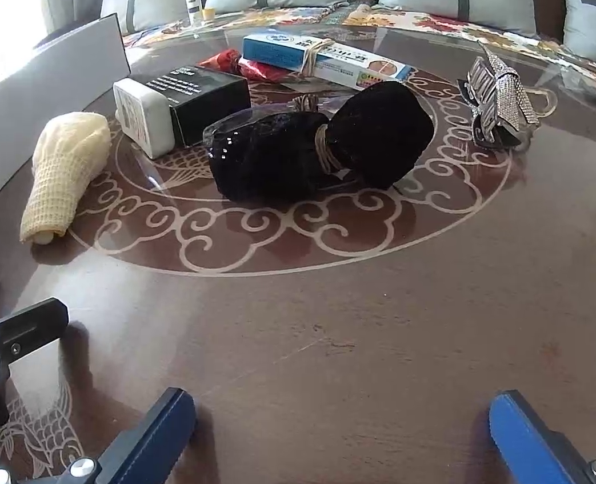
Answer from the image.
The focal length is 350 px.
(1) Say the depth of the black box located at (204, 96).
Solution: ~21.8 cm
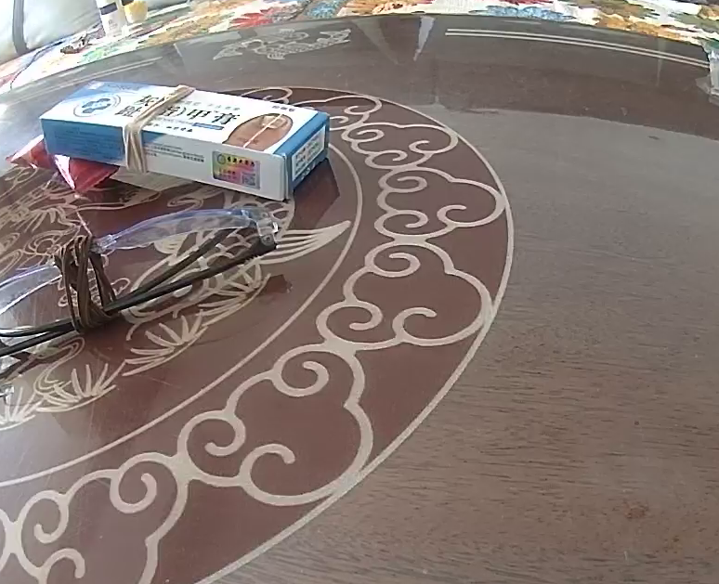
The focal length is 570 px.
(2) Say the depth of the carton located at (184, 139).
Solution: ~22.6 cm
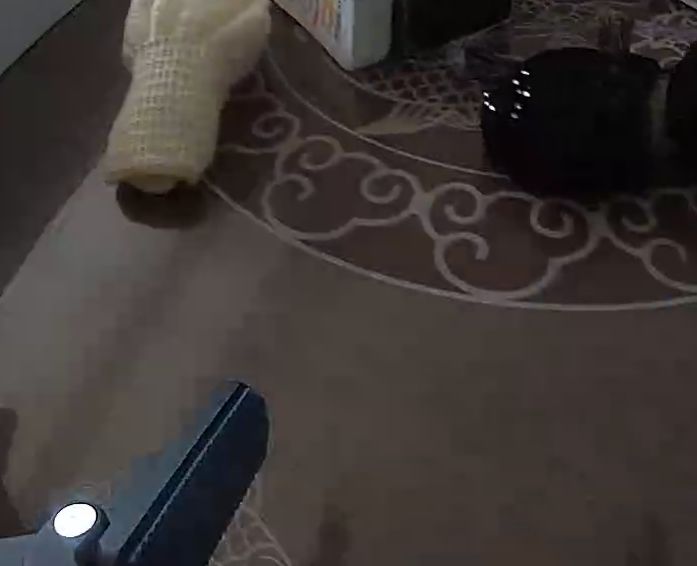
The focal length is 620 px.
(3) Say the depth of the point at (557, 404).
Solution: ~15.7 cm
